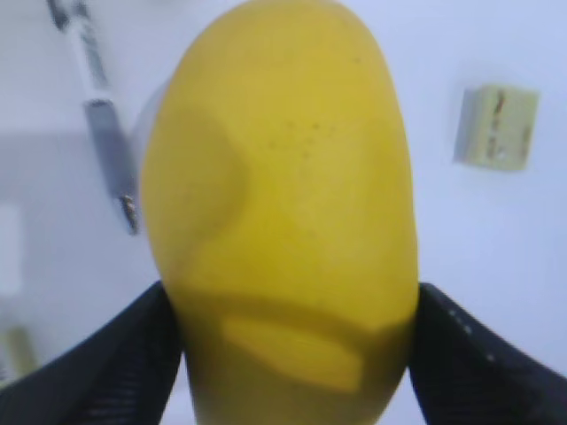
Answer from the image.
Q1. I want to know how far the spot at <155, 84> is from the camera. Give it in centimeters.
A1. ~18.3cm

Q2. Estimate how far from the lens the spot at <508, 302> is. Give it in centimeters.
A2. ~18.7cm

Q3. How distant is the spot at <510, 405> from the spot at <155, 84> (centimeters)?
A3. ~16.5cm

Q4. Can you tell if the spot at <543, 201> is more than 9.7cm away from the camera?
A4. Yes

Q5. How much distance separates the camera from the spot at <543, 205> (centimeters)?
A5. ~18.6cm

